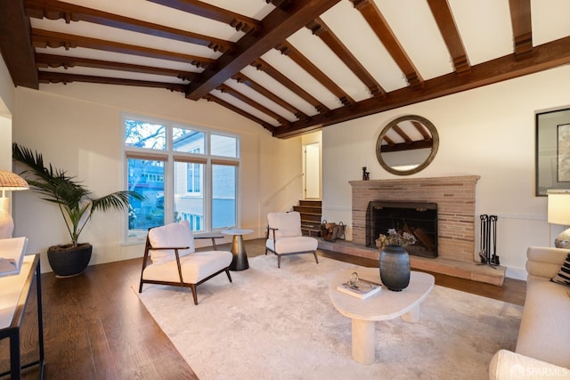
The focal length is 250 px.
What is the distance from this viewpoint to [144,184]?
504cm

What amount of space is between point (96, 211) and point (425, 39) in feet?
19.1

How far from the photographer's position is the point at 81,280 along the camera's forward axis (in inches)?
142

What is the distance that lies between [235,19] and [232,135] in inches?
135

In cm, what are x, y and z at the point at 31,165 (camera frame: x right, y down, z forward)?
(-376, -37, 373)

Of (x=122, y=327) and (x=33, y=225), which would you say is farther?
(x=33, y=225)

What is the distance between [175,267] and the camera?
2.96 m

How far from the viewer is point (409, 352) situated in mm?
1948

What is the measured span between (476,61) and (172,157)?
550 cm

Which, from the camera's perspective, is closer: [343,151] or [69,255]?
[69,255]

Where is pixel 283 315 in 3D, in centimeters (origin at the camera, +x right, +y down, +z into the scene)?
(-1, 127, 255)

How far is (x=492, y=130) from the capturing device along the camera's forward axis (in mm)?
3779

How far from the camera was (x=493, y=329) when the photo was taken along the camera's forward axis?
2.25 m

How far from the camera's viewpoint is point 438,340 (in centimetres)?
210

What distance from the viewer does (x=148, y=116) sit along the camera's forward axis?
5.06m

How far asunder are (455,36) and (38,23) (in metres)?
4.96

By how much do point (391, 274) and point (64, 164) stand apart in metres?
5.13

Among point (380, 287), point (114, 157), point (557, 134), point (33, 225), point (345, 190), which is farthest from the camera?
point (345, 190)

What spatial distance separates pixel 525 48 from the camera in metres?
3.12

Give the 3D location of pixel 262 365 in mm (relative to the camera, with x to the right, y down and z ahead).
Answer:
(-166, 1281, 1837)

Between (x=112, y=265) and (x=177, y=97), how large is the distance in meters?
3.53

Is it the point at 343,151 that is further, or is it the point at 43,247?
the point at 343,151

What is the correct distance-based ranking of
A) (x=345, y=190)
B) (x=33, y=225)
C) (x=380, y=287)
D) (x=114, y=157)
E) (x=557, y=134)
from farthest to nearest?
(x=345, y=190)
(x=114, y=157)
(x=33, y=225)
(x=557, y=134)
(x=380, y=287)
